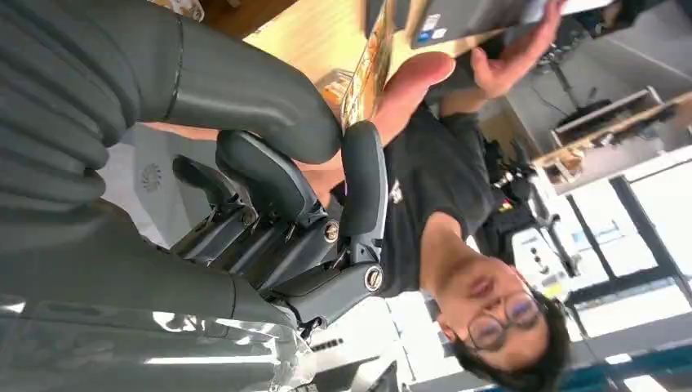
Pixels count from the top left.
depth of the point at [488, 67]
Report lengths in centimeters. The camera is 60.1 cm from the point at [488, 67].
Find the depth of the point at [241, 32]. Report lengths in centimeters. Estimated at 18.6 cm.
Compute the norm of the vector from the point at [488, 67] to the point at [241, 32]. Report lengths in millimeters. That's roughly 529 mm.
